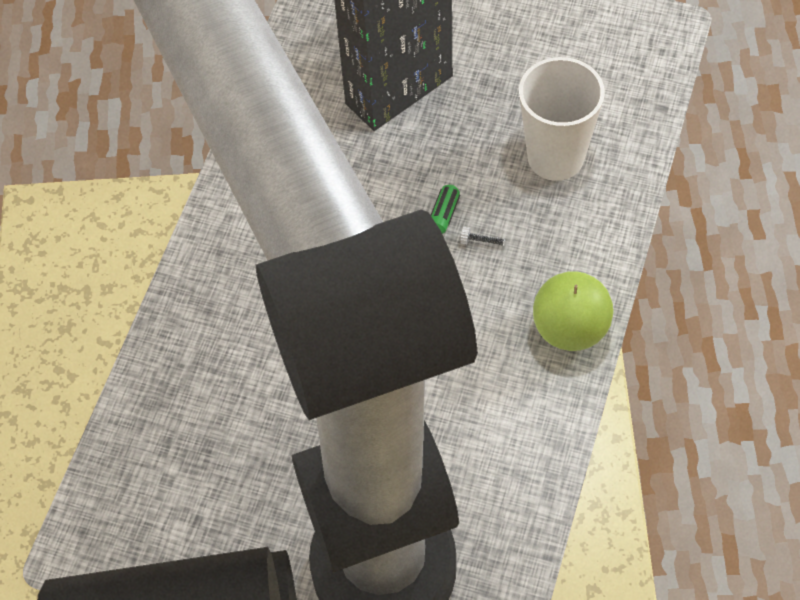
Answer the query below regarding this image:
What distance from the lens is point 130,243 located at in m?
1.326

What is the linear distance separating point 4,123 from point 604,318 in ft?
3.853

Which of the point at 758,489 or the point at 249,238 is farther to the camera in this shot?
the point at 758,489

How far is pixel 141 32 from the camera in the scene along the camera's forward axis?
2.215m

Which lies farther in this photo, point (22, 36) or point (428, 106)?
point (22, 36)

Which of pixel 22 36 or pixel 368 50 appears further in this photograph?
pixel 22 36

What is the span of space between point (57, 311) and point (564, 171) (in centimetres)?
42.9

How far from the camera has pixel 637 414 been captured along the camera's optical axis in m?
1.902

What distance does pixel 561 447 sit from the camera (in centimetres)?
122.1

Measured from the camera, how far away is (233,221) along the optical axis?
1.332 meters

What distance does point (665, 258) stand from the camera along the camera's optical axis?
2007 mm

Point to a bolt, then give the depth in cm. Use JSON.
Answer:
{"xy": [478, 237], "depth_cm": 130.5}

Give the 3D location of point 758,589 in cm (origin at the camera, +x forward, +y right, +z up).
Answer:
(179.1, 40.0, -32.3)

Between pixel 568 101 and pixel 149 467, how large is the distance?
0.452m

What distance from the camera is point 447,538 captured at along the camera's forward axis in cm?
115.0

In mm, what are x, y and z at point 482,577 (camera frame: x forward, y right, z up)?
(1172, 60, -203)

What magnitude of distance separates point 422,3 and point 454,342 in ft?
1.888

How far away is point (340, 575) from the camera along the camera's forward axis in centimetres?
113.9
